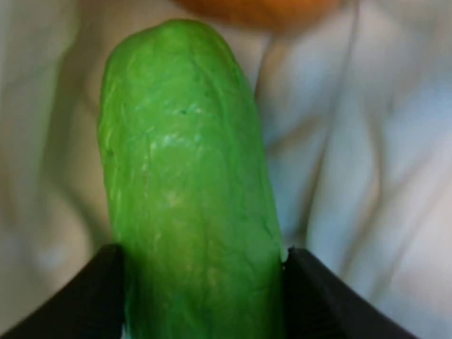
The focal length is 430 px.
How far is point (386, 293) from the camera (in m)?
0.135
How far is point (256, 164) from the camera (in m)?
0.110
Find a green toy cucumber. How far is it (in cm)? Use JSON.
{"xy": [192, 213], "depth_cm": 10.1}
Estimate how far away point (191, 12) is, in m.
0.151
